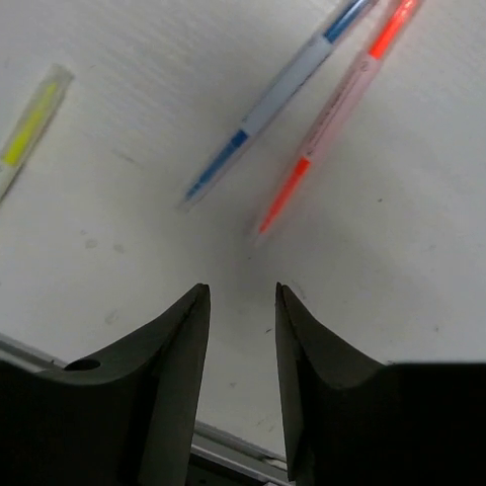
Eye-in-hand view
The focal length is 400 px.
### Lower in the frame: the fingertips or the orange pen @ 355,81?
In the frame, the fingertips appear lower than the orange pen @ 355,81.

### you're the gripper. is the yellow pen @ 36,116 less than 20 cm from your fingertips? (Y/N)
Y.

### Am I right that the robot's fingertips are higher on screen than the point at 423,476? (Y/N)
Y.

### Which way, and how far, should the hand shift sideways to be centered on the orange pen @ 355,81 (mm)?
Looks like 47 mm right.

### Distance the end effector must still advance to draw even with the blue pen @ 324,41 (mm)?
Roughly 84 mm.

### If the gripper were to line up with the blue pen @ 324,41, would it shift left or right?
Right, no doubt.

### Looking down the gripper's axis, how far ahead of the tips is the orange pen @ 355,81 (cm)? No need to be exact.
Around 8 cm forward.

